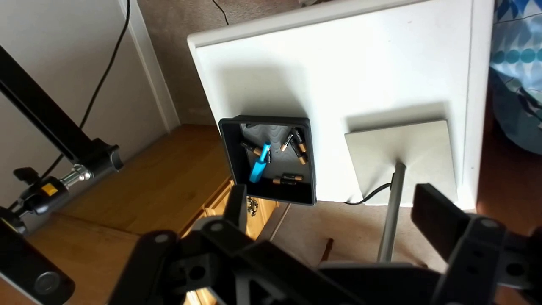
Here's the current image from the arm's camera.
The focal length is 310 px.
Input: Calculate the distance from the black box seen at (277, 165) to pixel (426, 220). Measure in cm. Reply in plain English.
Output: Approximately 49.1 centimetres.
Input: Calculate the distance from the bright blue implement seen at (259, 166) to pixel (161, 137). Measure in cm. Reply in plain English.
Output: Approximately 116.1 centimetres.
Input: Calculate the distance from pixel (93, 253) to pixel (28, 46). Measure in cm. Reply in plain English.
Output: Approximately 77.8 centimetres.
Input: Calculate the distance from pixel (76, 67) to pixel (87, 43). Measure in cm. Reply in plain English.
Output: Approximately 11.5 centimetres.
